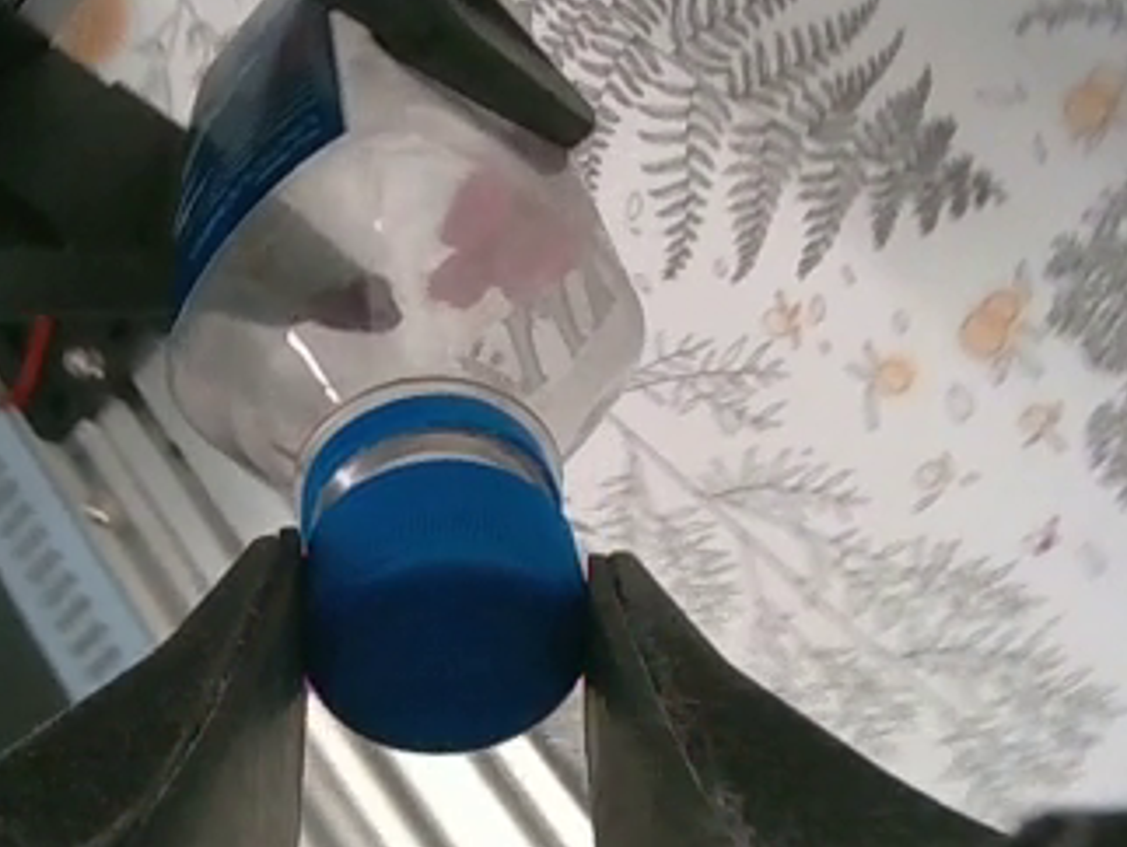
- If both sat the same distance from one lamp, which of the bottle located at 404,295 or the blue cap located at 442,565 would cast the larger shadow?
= the bottle
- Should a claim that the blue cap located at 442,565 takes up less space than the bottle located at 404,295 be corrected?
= no
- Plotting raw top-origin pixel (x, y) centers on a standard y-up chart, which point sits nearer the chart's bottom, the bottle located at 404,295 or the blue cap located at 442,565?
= the bottle
